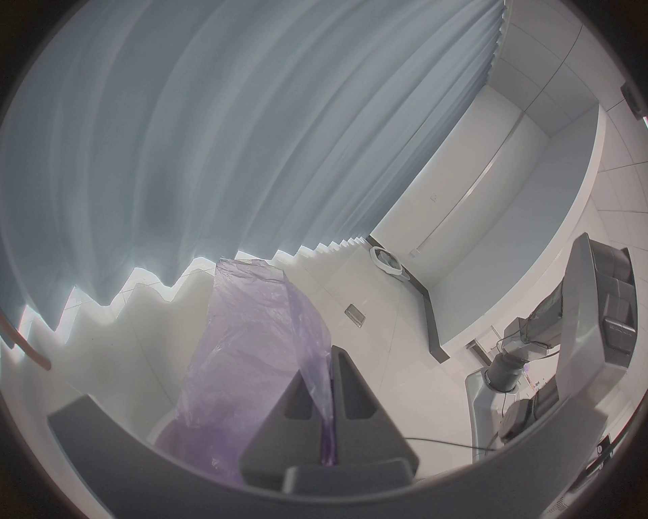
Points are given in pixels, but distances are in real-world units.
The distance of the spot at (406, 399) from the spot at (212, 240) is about 1063 millimetres.
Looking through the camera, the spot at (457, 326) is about 1029 millimetres away.
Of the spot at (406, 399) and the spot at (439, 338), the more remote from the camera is the spot at (439, 338).
